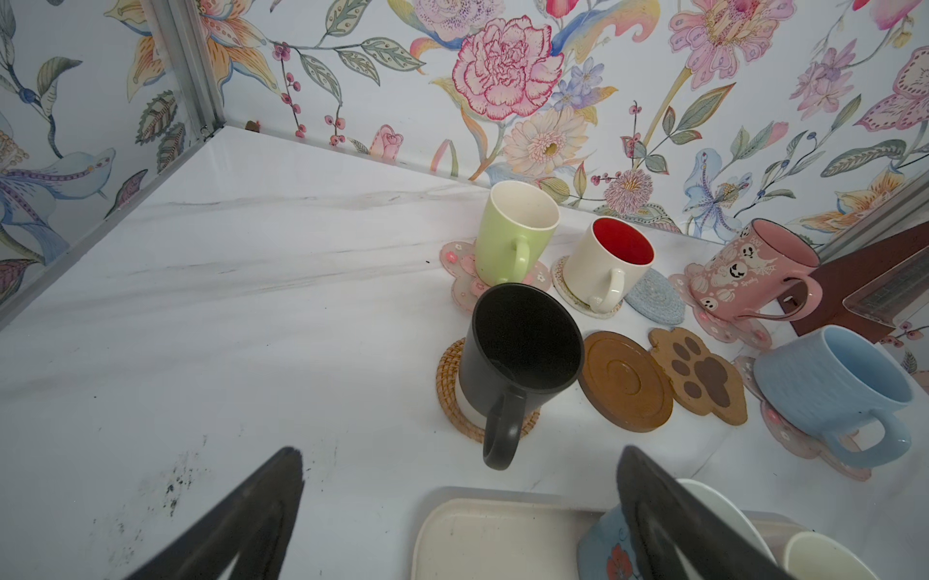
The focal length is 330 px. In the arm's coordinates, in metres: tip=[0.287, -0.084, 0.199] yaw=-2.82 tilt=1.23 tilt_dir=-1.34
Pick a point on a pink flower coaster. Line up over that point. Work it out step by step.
Pink flower coaster: pixel (456, 254)
Spot straight below the gripper: (394, 555)
Offset right in the picture ≈ 0.045 m
Offset up in the picture ≈ 0.297 m
Picture right, in the arm's axes = (cos(yaw), sin(yaw)) = (cos(-2.82), sin(-2.82)) = (-0.949, -0.316)
Picture up, in the arm's axes = (-sin(yaw), cos(yaw)) = (0.316, -0.949)
Move = offset right * picture right + offset up * picture up = 0.045 * (-0.949, -0.316) + 0.297 * (0.316, -0.949) = (0.051, -0.296) m
New position = tip + move = (0.287, -0.084) + (0.051, -0.296) = (0.338, -0.380) m
Length of the move = sqrt(0.051^2 + (-0.296)^2) = 0.300 m
Lined up to begin with (within 0.02 m)? 0.300 >= 0.02, so no
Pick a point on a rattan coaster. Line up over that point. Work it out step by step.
Rattan coaster: pixel (446, 371)
Spot straight below the gripper: (394, 555)
Offset right in the picture ≈ 0.034 m
Offset up in the picture ≈ 0.134 m
Picture right, in the arm's axes = (cos(yaw), sin(yaw)) = (cos(-2.82), sin(-2.82)) = (-0.949, -0.316)
Picture up, in the arm's axes = (-sin(yaw), cos(yaw)) = (0.316, -0.949)
Move = offset right * picture right + offset up * picture up = 0.034 * (-0.949, -0.316) + 0.134 * (0.316, -0.949) = (0.010, -0.138) m
New position = tip + move = (0.287, -0.084) + (0.010, -0.138) = (0.297, -0.222) m
Length of the move = sqrt(0.010^2 + (-0.138)^2) = 0.138 m
Lined up to begin with (within 0.02 m)? 0.138 >= 0.02, so no
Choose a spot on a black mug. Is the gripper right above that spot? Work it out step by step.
Black mug: pixel (524, 343)
Spot straight below the gripper: (394, 555)
Offset right in the picture ≈ 0.093 m
Offset up in the picture ≈ 0.136 m
Picture right, in the arm's axes = (cos(yaw), sin(yaw)) = (cos(-2.82), sin(-2.82)) = (-0.949, -0.316)
Picture up, in the arm's axes = (-sin(yaw), cos(yaw)) = (0.316, -0.949)
Move = offset right * picture right + offset up * picture up = 0.093 * (-0.949, -0.316) + 0.136 * (0.316, -0.949) = (-0.045, -0.158) m
New position = tip + move = (0.287, -0.084) + (-0.045, -0.158) = (0.242, -0.242) m
Length of the move = sqrt((-0.045)^2 + (-0.158)^2) = 0.164 m
Lined up (within 0.02 m)? 0.164 >= 0.02, so no
